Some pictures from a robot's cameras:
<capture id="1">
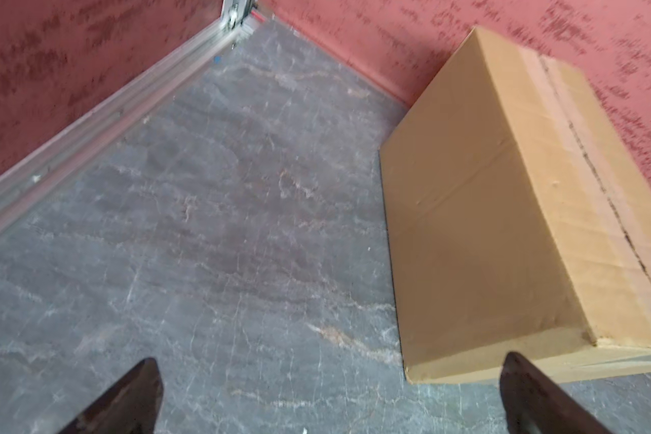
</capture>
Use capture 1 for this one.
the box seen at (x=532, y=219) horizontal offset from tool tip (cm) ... right by 11.7
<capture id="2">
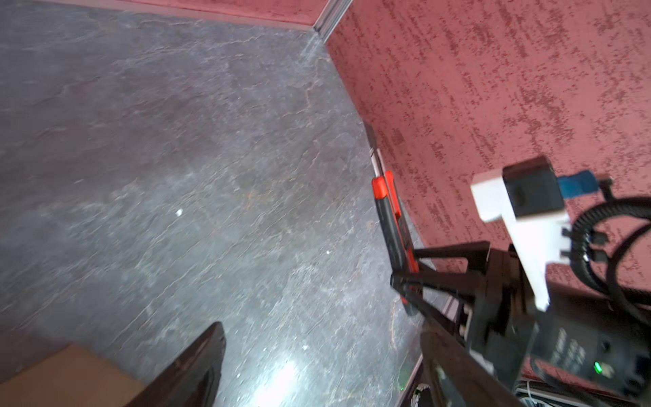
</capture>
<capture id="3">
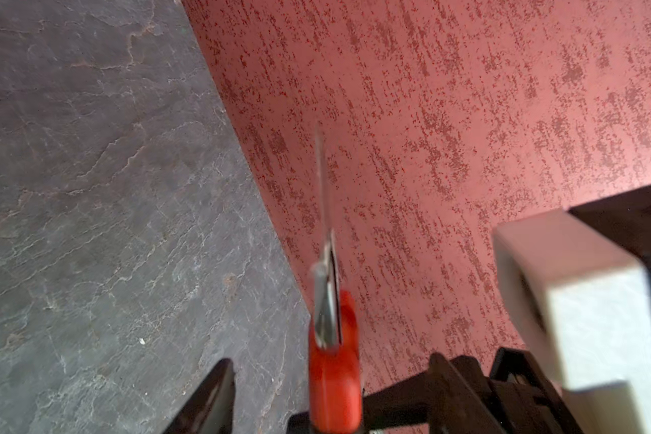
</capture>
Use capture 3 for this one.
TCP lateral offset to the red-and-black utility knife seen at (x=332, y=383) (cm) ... right by 0.1
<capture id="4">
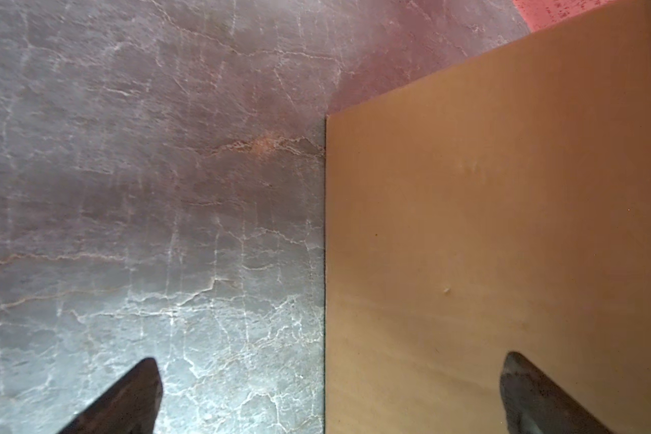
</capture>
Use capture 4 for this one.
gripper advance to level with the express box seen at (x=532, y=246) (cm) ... 3.9
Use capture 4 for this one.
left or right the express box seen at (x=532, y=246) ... right
